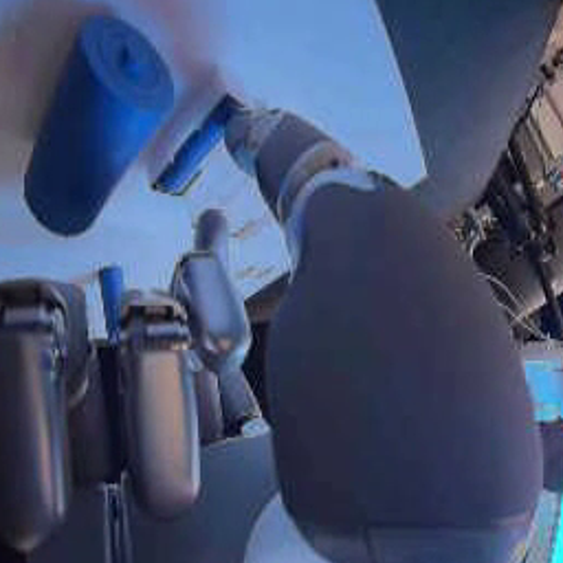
How long does the blue cylinder at <113, 95> measure from end to end?
A) 2.5 inches B) 26.3 inches C) 5.5 inches D) 12.0 inches

A

